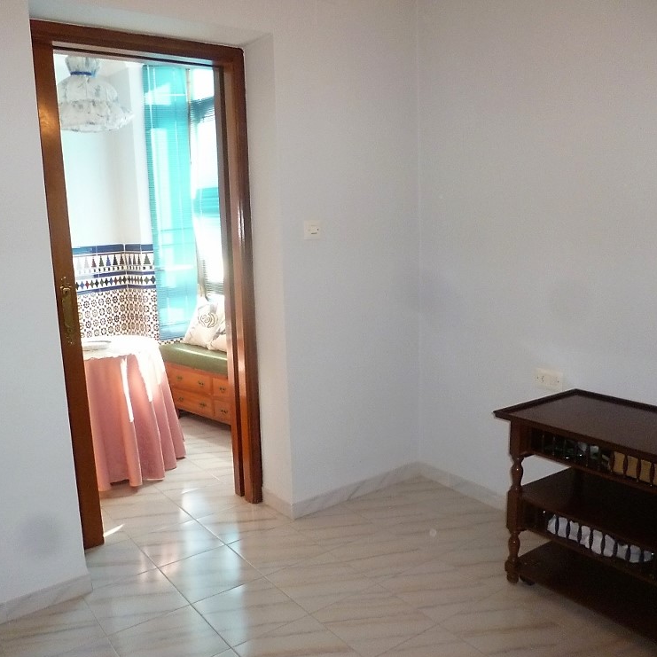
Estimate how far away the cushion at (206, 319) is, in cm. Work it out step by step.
Endpoints: (221, 294), (200, 347)
True size ~ 43.4 cm
Size in the image = sqrt((221 - 200)**2 + (347 - 294)**2) = 57 px
Focal length ~ 630 px
Depth = focal length * true size / size in the image = 630 * 43.4 / 57 = 479.7 cm
